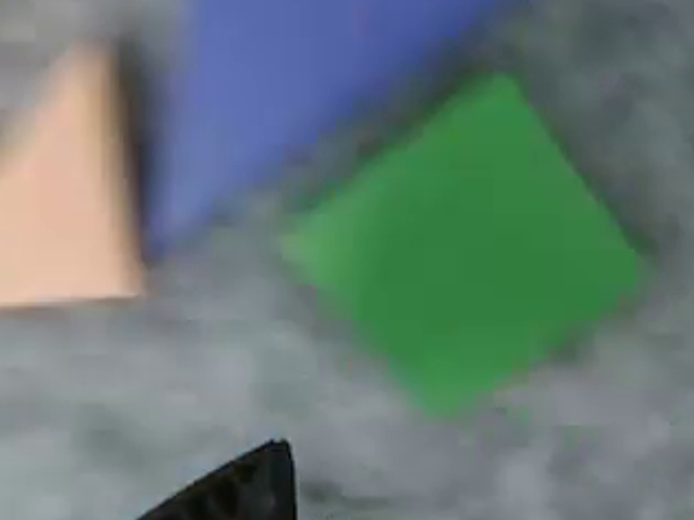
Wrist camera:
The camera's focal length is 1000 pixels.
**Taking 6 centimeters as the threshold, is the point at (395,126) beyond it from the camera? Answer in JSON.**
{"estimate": true}

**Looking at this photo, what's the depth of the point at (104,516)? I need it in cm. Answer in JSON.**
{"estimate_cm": 16.1}

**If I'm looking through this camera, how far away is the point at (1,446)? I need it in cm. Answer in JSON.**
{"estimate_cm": 15.7}

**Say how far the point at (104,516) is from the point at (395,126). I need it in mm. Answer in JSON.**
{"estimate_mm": 79}

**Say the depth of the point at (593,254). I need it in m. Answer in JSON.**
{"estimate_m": 0.134}

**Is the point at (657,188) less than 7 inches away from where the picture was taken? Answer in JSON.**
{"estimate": true}

